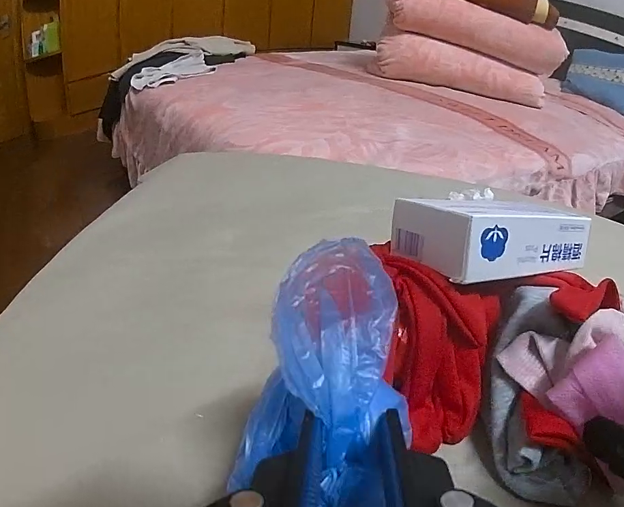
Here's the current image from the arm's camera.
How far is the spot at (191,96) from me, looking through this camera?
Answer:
Looks like 39.0 inches.
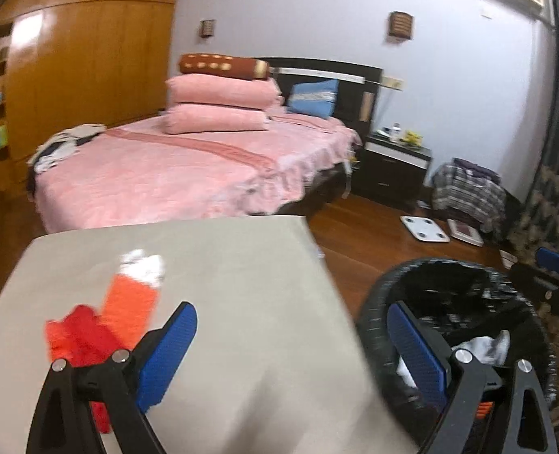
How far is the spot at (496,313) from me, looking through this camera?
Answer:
Looks like 11.4 inches.
